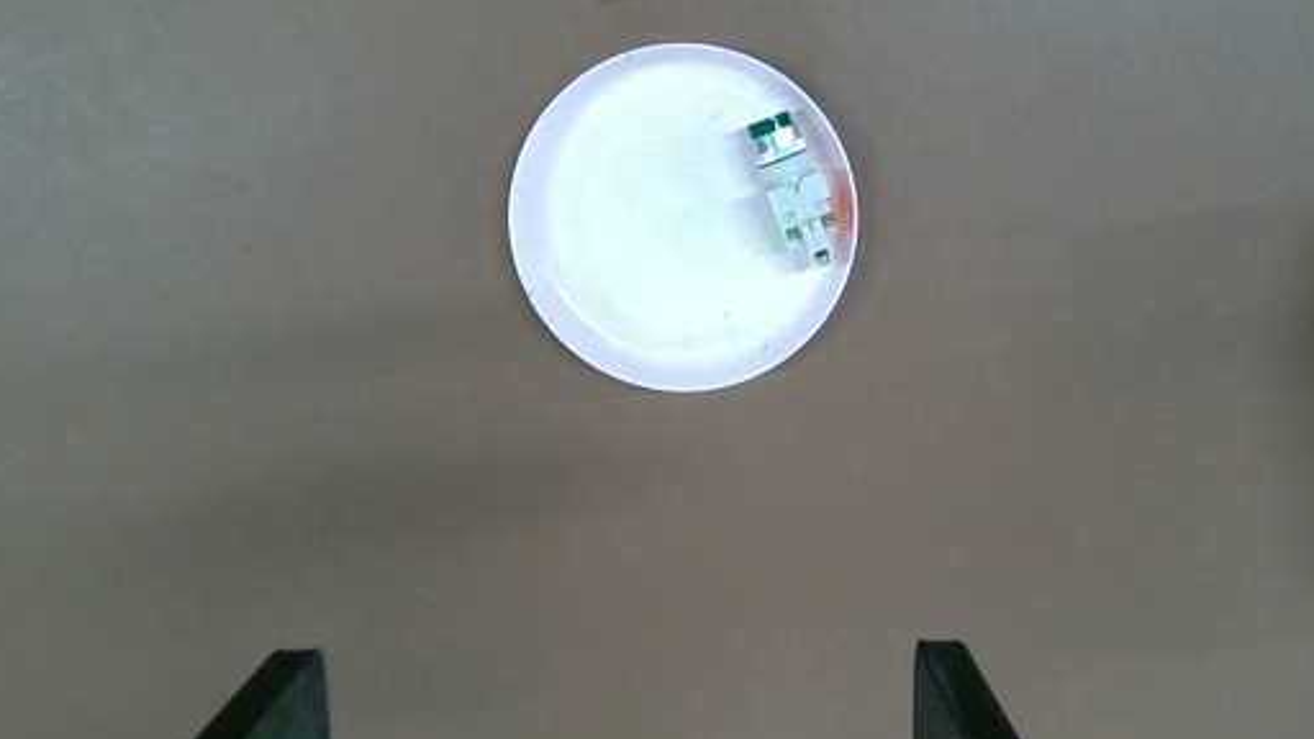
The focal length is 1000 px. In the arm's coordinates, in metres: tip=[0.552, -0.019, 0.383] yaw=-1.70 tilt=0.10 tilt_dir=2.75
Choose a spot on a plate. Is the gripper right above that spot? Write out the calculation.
Plate: at (650, 255)
Going straight down, the gripper lands at: (690, 269)
Offset right in the image: about -0.021 m
Offset up in the image: about 0.008 m
Image right, in the arm's axes = (cos(yaw), sin(yaw)) = (cos(-1.70), sin(-1.70)) = (-0.129, -0.992)
Image up, in the arm's axes = (-sin(yaw), cos(yaw)) = (0.992, -0.129)
Move = offset right * image right + offset up * image up = -0.021 * (-0.129, -0.992) + 0.008 * (0.992, -0.129) = (0.011, 0.020) m
Goal = tip + move = (0.552, -0.019) + (0.011, 0.020) = (0.563, 0.001) m
Distance to move = sqrt(0.011^2 + 0.020^2) = 0.023 m
Lined up (within 0.02 m)? 0.023 >= 0.02, so no
